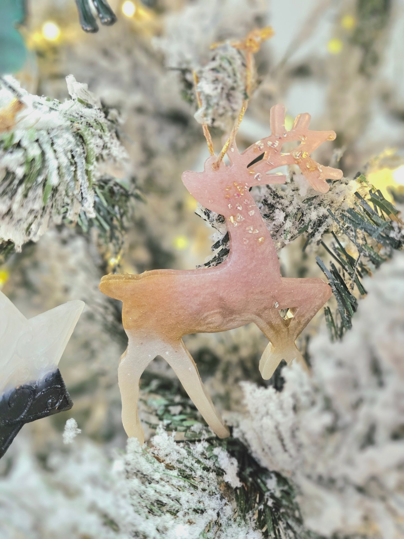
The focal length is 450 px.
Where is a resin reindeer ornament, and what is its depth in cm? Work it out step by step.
Pixel: (229, 280)
Edge pixels: (132, 436), (307, 115)
Size in the image = √((307 - 132)² + (436 - 115)²) = 366 px
Actual size ≈ 9.5 cm
Distance = focal length · actual size / size in the image = 450 · 9.5 / 366 = 11.7 cm
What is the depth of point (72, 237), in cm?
16.6
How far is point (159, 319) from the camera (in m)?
0.115
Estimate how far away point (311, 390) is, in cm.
9.6
